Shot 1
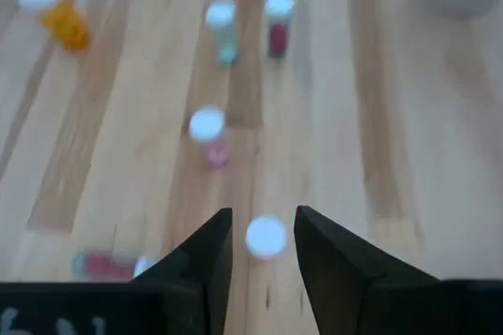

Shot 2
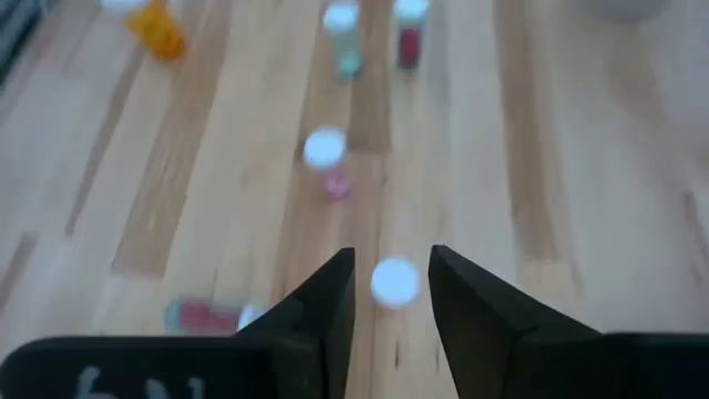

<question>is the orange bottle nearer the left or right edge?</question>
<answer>Left</answer>
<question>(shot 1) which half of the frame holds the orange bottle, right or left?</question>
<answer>Left</answer>
